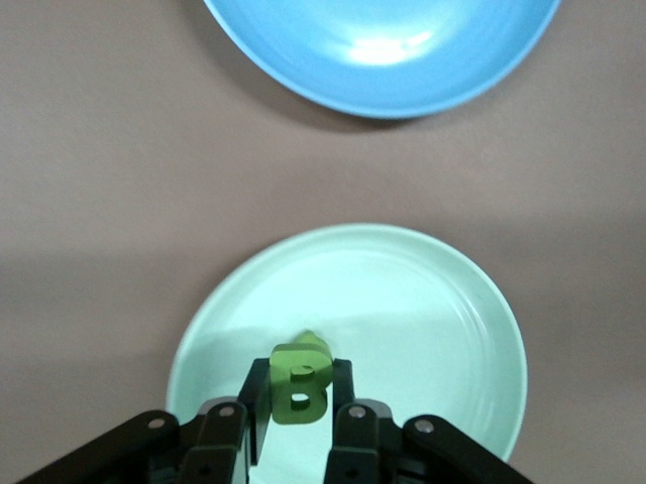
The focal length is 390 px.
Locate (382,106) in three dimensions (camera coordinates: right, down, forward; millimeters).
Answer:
(28, -71, 198)

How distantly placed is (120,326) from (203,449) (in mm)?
139

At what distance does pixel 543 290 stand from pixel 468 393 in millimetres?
81

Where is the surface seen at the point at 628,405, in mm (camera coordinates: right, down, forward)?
(209, 111, 269)

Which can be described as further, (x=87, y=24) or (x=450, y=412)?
(x=450, y=412)

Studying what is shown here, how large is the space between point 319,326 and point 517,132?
0.163 m

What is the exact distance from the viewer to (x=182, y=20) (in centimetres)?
19.5

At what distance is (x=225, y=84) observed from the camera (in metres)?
0.202

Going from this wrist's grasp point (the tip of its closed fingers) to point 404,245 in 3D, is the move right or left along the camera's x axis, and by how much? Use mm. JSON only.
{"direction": "right", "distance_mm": 52}

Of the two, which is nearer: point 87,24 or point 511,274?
point 87,24

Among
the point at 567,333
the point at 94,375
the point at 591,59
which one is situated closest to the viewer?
the point at 94,375

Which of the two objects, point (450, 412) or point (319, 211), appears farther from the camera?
point (450, 412)

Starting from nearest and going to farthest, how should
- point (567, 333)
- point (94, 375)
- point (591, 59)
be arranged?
point (94, 375) → point (591, 59) → point (567, 333)

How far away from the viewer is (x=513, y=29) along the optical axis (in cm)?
20.6

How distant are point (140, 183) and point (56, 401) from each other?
0.418 ft

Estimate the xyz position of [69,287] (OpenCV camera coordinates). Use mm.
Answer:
(-135, 22, 203)

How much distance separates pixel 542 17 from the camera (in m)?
0.199

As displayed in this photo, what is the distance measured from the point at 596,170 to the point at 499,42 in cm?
10.4

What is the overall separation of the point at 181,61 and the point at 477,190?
178 mm

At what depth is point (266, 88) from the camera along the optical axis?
0.675 ft

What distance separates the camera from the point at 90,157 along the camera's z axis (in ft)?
0.646

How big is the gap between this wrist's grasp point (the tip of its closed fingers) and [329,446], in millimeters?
90

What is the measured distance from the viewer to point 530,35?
200 mm

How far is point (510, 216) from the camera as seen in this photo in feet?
0.777

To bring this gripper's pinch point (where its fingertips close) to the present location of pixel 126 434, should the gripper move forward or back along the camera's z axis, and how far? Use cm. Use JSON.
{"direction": "back", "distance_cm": 5.6}

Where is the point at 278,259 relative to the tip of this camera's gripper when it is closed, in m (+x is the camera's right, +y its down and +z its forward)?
(-0.014, -0.055, 0.037)

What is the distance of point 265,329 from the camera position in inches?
8.42
